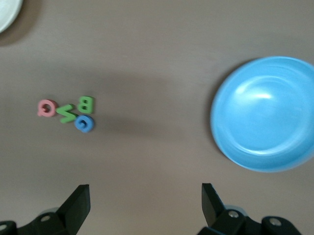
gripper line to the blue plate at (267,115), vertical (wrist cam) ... up: 2 inches
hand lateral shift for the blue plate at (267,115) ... right: 8 inches
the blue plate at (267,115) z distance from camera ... 13 inches
